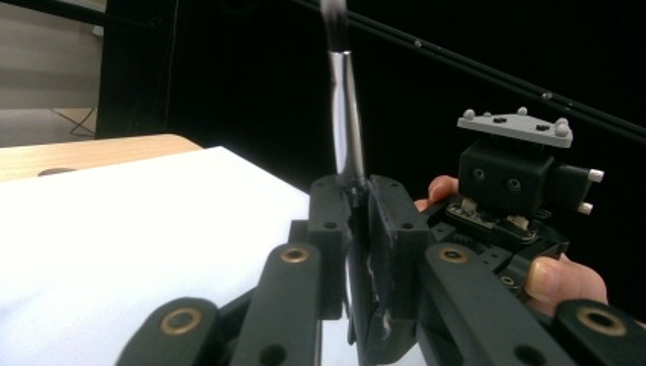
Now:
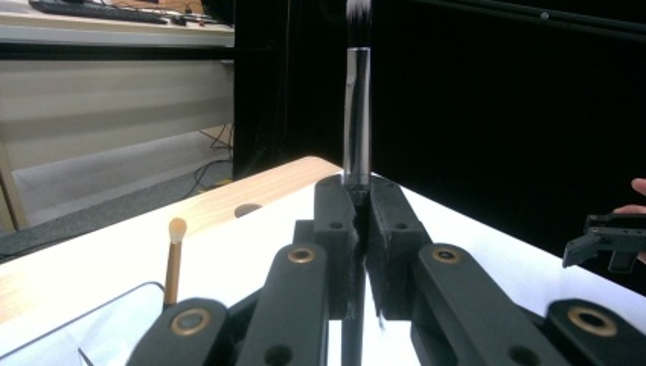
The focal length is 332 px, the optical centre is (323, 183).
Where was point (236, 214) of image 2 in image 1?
[39, 175]
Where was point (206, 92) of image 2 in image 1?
[67, 64]
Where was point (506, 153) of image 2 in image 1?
[380, 164]
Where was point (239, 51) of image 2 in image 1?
[112, 19]
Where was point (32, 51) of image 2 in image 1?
out of view
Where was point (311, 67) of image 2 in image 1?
[200, 58]
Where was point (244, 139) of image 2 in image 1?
[111, 124]
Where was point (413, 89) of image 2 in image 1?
[302, 94]
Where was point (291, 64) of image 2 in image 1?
[177, 50]
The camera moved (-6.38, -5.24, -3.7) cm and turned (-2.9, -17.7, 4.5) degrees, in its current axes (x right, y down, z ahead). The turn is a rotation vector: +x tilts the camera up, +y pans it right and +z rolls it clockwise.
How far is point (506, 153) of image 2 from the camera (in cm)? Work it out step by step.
In image 1: (380, 164)
Lens distortion: small
Corrected for the turn = (380, 164) rotated by (2.9, 17.7, -4.5) degrees = (493, 135)
Disparity in y = 135 - 153 = -18 px
Pixels from centre = 135 - 183 = -48 px
Depth = (focal length × move down - pixels from centre × move ahead) / disparity = (332 × (-5.24) - (-48) × (-3.7)) / (-18) = (-1739.68 - 177.6) / (-18) = -1917.28 / (-18) = 106.5 cm
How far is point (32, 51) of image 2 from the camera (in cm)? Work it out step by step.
In image 1: out of view, so can't triangulate
Depth ≈ 75.2 cm
